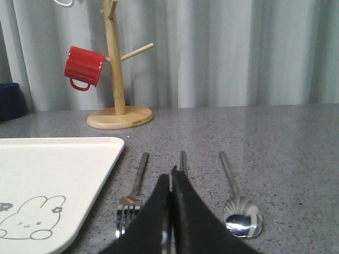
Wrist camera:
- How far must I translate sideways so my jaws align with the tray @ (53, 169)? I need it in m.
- 0.170 m left
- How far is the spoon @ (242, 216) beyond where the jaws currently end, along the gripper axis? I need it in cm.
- 11.1 cm
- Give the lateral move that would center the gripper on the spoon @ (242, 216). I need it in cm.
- 6.9 cm right
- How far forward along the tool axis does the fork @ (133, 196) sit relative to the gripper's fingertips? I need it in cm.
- 13.8 cm
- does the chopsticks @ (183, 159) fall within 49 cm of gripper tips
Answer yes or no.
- yes
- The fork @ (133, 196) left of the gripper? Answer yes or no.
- yes
